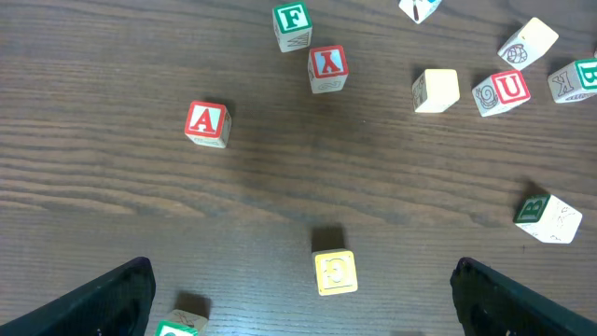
> If the wrist rolled 180 degrees so the camera is upside down, would the block at pixel <532, 41> show up to the left or right of the yellow cube at pixel <332, 261>?
A: left B: right
A
> Keeping the block at pixel <532, 41> visible while masking the yellow cube at pixel <332, 261>, from which side of the image should a card slide in: right or left?
A: right B: left
B
> Discarding the one that sits lower in the picture, which of the block at pixel <532, 41> or the yellow cube at pixel <332, 261> is kept?
A: the block B: the yellow cube
A
> After rotating the image 180 degrees, would the yellow cube at pixel <332, 261> be shown higher than the block at pixel <532, 41>?
A: yes B: no
A
